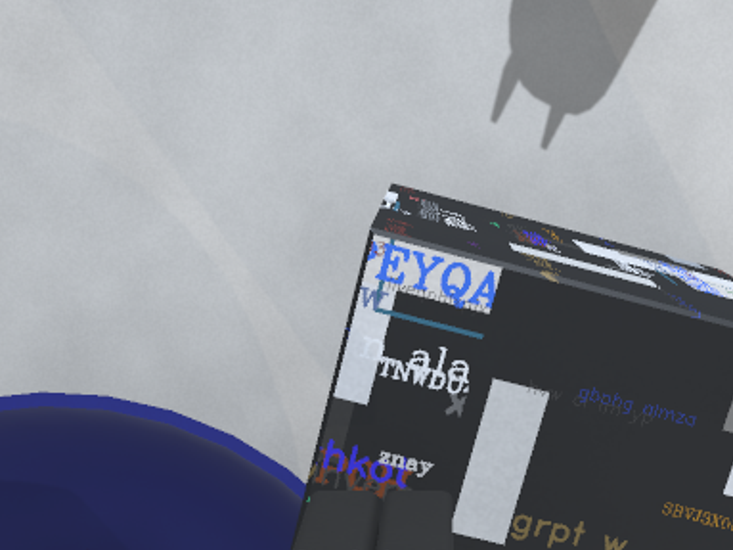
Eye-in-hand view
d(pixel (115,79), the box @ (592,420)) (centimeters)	14
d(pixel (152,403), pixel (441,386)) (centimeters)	11
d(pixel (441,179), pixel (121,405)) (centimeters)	9
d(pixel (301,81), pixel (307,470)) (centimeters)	9
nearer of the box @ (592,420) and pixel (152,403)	box @ (592,420)
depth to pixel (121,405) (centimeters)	20
